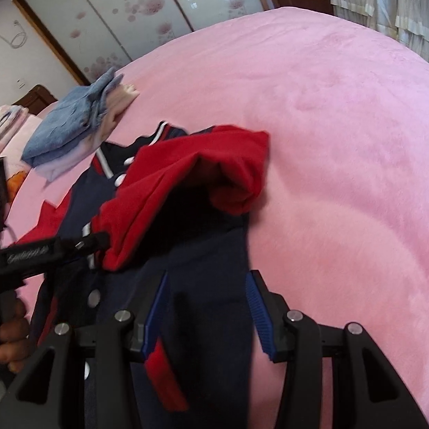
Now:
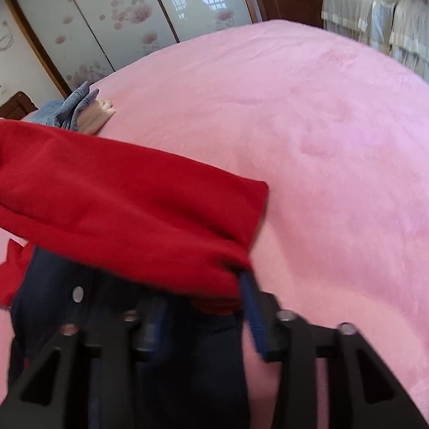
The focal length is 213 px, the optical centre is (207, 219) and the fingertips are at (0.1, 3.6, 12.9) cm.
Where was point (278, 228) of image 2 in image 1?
[276, 159]
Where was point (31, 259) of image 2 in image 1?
[66, 214]
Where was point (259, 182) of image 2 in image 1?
[262, 131]
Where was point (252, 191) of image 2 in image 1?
[257, 137]
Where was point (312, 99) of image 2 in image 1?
[309, 72]
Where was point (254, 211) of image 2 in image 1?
[257, 147]
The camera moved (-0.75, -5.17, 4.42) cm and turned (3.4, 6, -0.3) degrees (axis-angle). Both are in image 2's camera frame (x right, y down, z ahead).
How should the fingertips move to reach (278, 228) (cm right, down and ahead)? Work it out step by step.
In image 1: (276, 159)
Lens distortion: too large to triangulate
Estimated depth ≈ 15.1 cm
Right of the camera ≈ 5.3 cm
Down from the camera ≈ 0.6 cm
Offset = (right, down, depth) − fingertips = (5.3, 0.6, 15.1) − (0.1, 3.6, 12.9) = (5.2, -3.0, 2.2) cm
Between the fingers? no
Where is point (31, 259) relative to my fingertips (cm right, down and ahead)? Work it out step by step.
In image 1: (66, 214)
Lens distortion: too large to triangulate
Estimated depth ≈ 21.7 cm
Right of the camera ≈ -24.6 cm
Down from the camera ≈ 5.6 cm
Offset = (right, down, depth) − fingertips = (-24.6, 5.6, 21.7) − (0.1, 3.6, 12.9) = (-24.7, 2.0, 8.8) cm
Between the fingers? no
